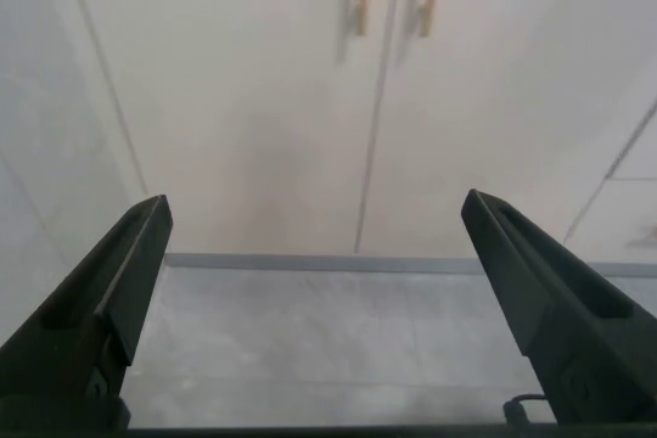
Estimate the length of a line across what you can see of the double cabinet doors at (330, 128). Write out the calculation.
Physical span ≈ 82.0 cm
Edge pixels: (128, 128), (633, 128)
Span in pixels = 633 - 128 = 505 px
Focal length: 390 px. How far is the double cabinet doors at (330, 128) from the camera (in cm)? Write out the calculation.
Depth = focal length · physical span / span in pixels = 390 · 82.0 / 505 = 63.3 cm
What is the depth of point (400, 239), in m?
0.805
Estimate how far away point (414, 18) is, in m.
0.516
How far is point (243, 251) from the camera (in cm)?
84.0
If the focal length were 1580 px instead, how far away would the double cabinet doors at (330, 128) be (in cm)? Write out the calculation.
Depth = focal length · physical span / span in pixels = 1580 · 82.0 / 505 = 256.6 cm
